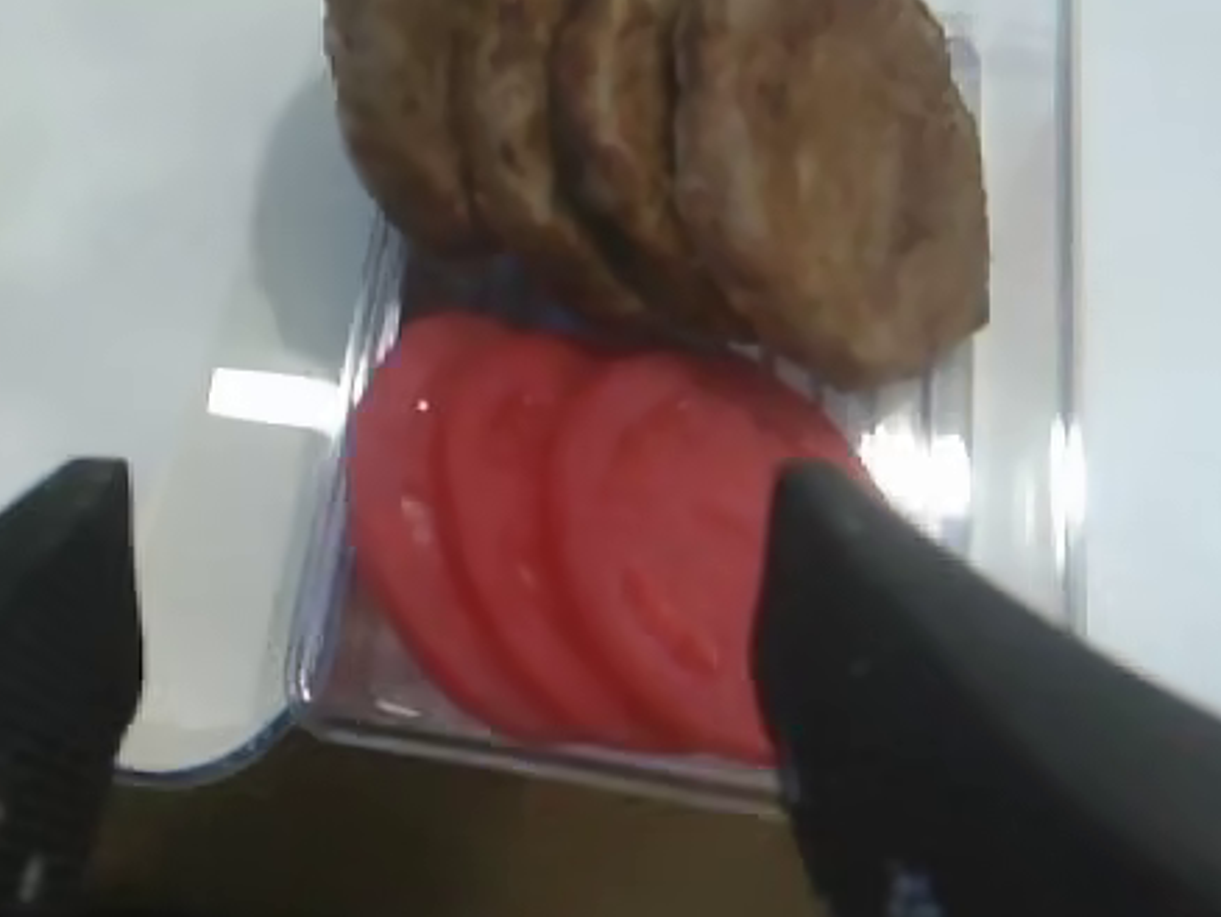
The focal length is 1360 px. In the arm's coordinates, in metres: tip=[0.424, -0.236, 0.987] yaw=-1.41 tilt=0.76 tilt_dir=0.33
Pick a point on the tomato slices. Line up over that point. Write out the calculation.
Tomato slices: pixel (600, 530)
Going straight down, the gripper lands at: (550, 679)
Error right in the picture ~ 0.009 m
Error up in the picture ~ 0.026 m
Picture right, in the arm's axes = (cos(yaw), sin(yaw)) = (cos(-1.41), sin(-1.41)) = (0.160, -0.987)
Picture up, in the arm's axes = (-sin(yaw), cos(yaw)) = (0.987, 0.160)
Move = error right * picture right + error up * picture up = 0.009 * (0.160, -0.987) + 0.026 * (0.987, 0.160) = (0.027, -0.005) m
Goal = tip + move = (0.424, -0.236) + (0.027, -0.005) = (0.451, -0.241) m
Length of the move = sqrt(0.027**2 + (-0.005)**2) = 0.027 m
Lined up to begin with (within 0.02 m)? 0.027 >= 0.02, so no
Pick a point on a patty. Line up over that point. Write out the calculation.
Patty: pixel (832, 160)
Going straight down, the gripper lands at: (550, 679)
Error right in the picture ~ 0.057 m
Error up in the picture ~ 0.099 m
Picture right, in the arm's axes = (cos(yaw), sin(yaw)) = (cos(-1.41), sin(-1.41)) = (0.160, -0.987)
Picture up, in the arm's axes = (-sin(yaw), cos(yaw)) = (0.987, 0.160)
Move = error right * picture right + error up * picture up = 0.057 * (0.160, -0.987) + 0.099 * (0.987, 0.160) = (0.107, -0.040) m
Goal = tip + move = (0.424, -0.236) + (0.107, -0.040) = (0.531, -0.276) m
Length of the move = sqrt(0.107**2 + (-0.040)**2) = 0.114 m
Lined up to begin with (within 0.02 m)? 0.114 >= 0.02, so no
